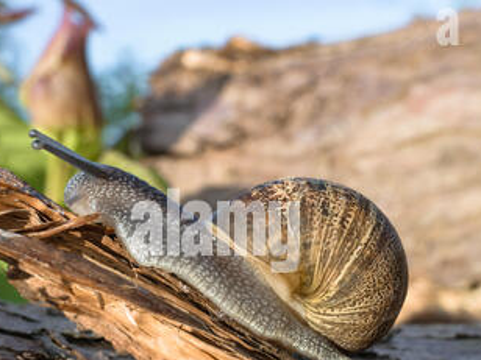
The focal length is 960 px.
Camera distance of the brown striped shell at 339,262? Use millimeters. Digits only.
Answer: 159
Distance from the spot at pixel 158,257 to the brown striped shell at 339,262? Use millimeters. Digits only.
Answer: 30
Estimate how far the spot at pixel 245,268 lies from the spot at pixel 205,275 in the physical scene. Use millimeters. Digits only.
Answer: 9
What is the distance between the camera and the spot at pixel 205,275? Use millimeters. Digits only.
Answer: 157
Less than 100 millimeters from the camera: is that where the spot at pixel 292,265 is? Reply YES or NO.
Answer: NO
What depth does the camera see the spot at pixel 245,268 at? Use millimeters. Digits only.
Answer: 162
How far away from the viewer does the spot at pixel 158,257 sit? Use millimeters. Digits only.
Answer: 155
